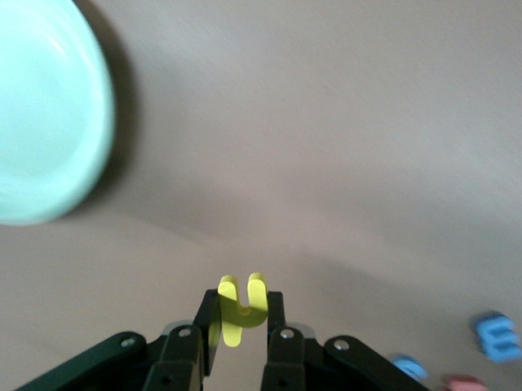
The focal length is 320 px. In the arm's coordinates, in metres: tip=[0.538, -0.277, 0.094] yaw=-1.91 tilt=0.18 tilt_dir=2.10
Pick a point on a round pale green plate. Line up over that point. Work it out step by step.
Round pale green plate: at (57, 99)
Where the gripper would land: (243, 318)
Offset right in the picture ~ -0.162 m
Offset up in the picture ~ 0.121 m
Picture right, in the arm's axes = (cos(yaw), sin(yaw)) = (cos(-1.91), sin(-1.91)) = (-0.333, -0.943)
Picture up, in the arm's axes = (-sin(yaw), cos(yaw)) = (0.943, -0.333)
Move = offset right * picture right + offset up * picture up = -0.162 * (-0.333, -0.943) + 0.121 * (0.943, -0.333) = (0.168, 0.112) m
Goal = tip + move = (0.538, -0.277) + (0.168, 0.112) = (0.706, -0.165) m
Distance to move = sqrt(0.168**2 + 0.112**2) = 0.202 m
Lined up before the move (within 0.02 m)? 0.202 >= 0.02, so no
